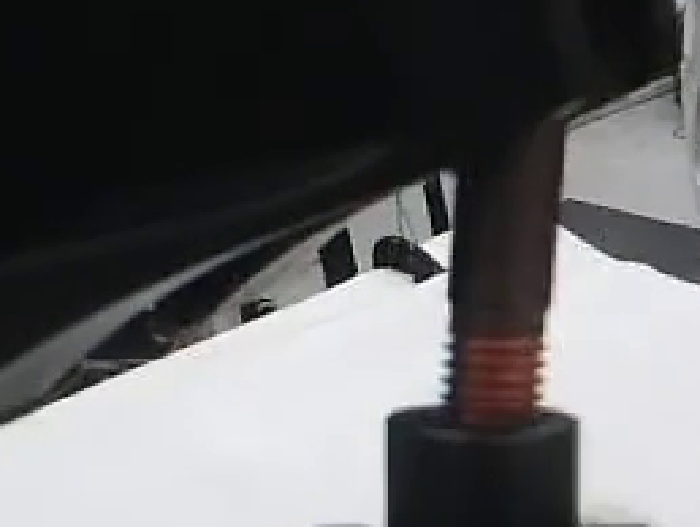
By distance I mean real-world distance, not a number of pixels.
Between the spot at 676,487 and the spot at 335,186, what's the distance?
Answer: 46.9 cm
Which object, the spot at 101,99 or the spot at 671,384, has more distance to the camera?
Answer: the spot at 671,384
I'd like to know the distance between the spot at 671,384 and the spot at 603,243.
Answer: 21.1 cm
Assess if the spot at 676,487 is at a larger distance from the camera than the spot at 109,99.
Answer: yes
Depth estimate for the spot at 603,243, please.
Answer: 84.1 cm
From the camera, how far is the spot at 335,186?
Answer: 11.8 cm
